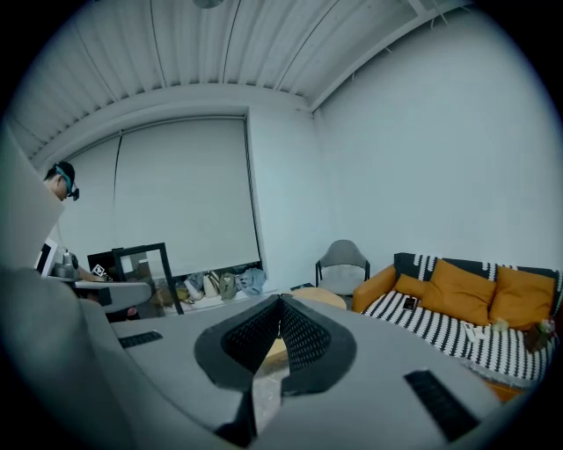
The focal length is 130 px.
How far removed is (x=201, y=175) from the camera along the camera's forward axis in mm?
1338

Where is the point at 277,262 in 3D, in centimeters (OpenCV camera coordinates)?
(-4.8, 39.4, 149.4)

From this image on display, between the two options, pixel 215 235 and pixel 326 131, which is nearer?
pixel 215 235

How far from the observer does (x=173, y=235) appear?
1.21 metres

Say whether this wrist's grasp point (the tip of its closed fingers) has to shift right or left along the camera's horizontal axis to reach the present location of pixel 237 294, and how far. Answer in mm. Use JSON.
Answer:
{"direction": "left", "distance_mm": 466}

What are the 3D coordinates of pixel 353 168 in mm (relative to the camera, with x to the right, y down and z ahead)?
(860, -720, 1416)

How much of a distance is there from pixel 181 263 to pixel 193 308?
505 mm

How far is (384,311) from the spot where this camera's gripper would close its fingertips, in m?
1.06

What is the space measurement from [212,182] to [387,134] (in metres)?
1.94

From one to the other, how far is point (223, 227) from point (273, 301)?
1.50m

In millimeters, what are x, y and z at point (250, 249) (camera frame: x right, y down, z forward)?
(-377, 256, 1564)

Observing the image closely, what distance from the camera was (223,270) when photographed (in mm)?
1504

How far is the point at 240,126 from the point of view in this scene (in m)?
1.51

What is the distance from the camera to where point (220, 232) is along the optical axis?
56.09 inches

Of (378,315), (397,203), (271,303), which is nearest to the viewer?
(271,303)

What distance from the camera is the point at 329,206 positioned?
179.1cm

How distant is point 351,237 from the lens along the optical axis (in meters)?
1.59

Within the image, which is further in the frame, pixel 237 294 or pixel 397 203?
pixel 237 294

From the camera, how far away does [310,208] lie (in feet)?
5.47

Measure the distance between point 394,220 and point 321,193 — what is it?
951mm

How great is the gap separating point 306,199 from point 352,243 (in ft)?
2.48

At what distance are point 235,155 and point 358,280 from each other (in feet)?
6.48

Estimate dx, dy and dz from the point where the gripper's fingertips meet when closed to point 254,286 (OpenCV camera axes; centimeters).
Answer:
(-28.1, 57.7, 123.3)

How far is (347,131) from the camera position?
1.35 m

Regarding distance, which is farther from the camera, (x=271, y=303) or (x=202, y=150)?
(x=202, y=150)

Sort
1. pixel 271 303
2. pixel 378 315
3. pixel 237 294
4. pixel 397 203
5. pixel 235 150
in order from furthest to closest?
pixel 235 150, pixel 237 294, pixel 397 203, pixel 378 315, pixel 271 303

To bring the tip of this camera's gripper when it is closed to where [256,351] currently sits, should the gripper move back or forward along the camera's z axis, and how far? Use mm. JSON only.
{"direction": "back", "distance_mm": 35}
